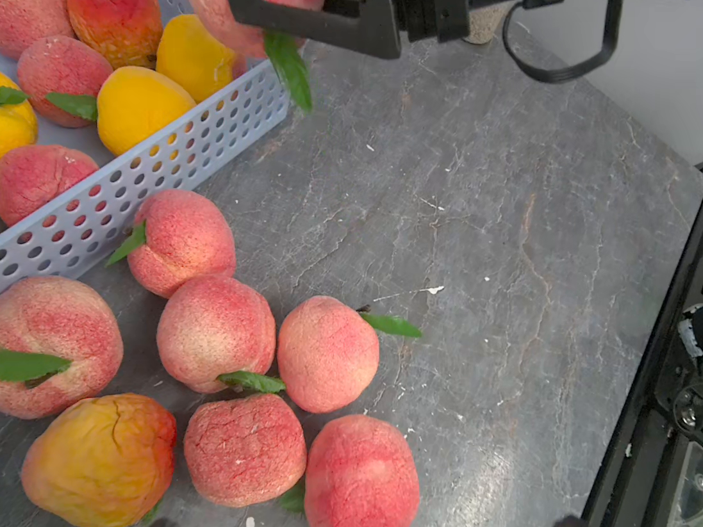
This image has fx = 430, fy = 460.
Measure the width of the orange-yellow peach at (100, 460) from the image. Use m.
0.065 meters.
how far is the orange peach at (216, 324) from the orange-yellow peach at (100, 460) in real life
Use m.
0.082 meters.
